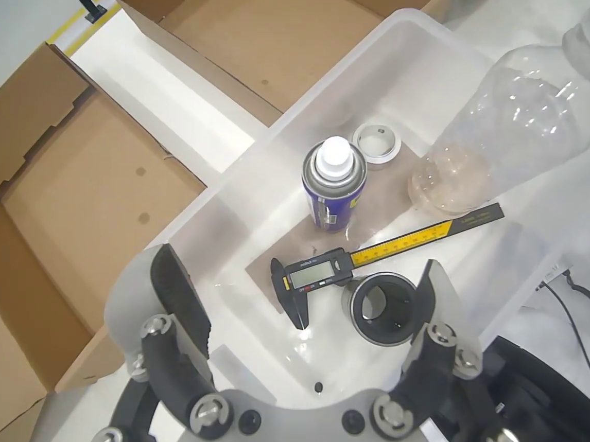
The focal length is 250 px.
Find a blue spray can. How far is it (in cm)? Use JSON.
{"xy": [332, 192], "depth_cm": 15.9}
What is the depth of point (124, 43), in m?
0.322
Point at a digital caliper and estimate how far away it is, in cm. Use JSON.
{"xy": [337, 271], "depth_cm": 22.9}
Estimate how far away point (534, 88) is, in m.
0.105
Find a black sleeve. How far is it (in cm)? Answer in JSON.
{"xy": [383, 307], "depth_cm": 23.3}
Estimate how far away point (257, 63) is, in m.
0.293
